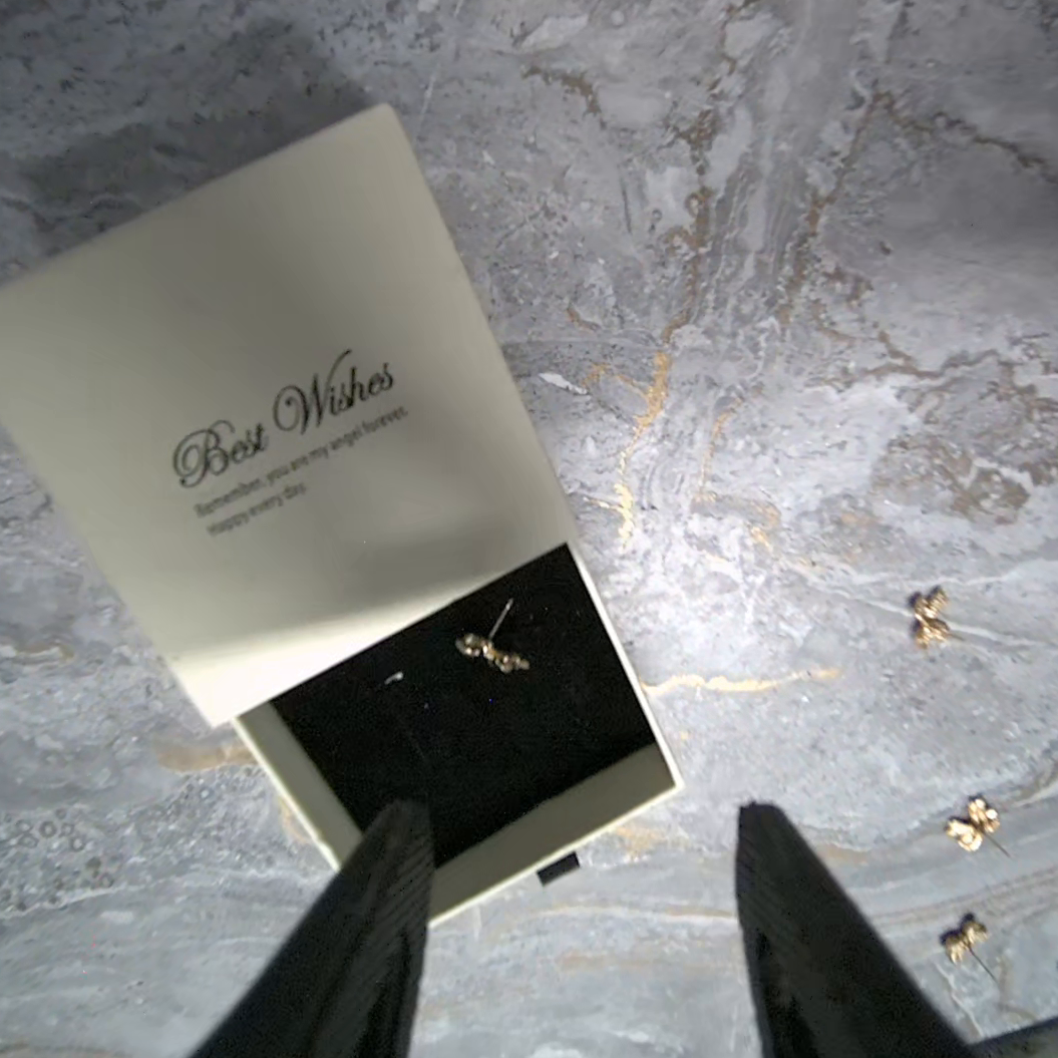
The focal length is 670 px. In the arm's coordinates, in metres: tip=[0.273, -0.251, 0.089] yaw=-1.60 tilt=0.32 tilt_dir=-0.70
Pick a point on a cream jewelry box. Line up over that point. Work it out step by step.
Cream jewelry box: pixel (263, 389)
Going straight down, the gripper lands at: (535, 641)
Error right in the picture ≈ -0.048 m
Error up in the picture ≈ 0.057 m
Picture right, in the arm's axes = (cos(yaw), sin(yaw)) = (cos(-1.60), sin(-1.60)) = (-0.029, -1.000)
Picture up, in the arm's axes = (-sin(yaw), cos(yaw)) = (1.000, -0.029)
Move = error right × picture right + error up × picture up = -0.048 × (-0.029, -1.000) + 0.057 × (1.000, -0.029) = (0.058, 0.046) m
Goal = tip + move = (0.273, -0.251) + (0.058, 0.046) = (0.331, -0.205) m
Distance to move = √(0.058² + 0.046²) = 0.074 m
Already lined up (within 0.02 m)? 0.074 ≥ 0.02, so no
